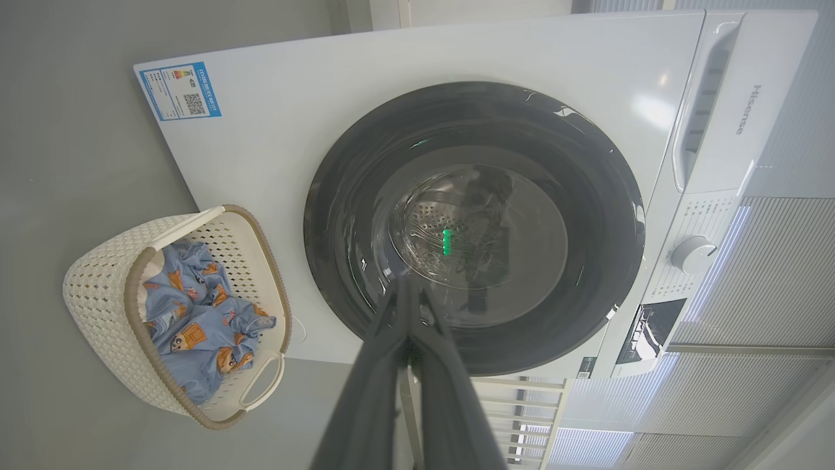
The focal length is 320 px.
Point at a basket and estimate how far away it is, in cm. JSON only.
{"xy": [102, 282], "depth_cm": 32.8}
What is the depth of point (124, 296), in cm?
31.7
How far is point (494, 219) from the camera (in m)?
0.488
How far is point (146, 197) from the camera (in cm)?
45.9
